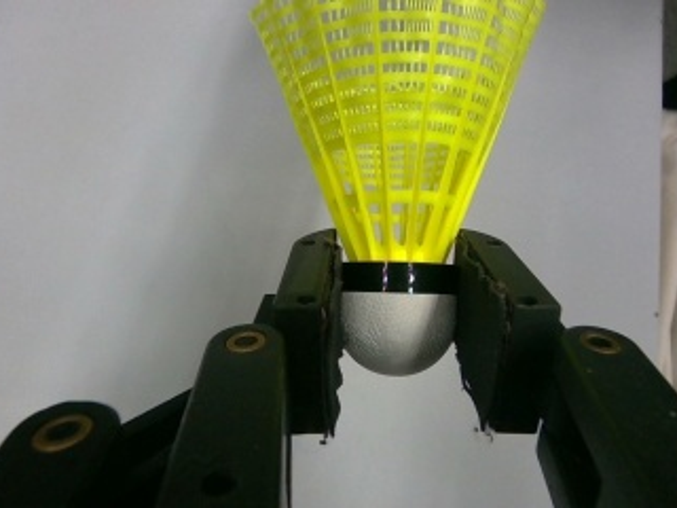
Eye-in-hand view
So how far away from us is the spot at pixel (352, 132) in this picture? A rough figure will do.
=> approximately 9 centimetres
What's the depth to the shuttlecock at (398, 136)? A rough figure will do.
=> approximately 8 centimetres
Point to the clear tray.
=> I don't see a clear tray.
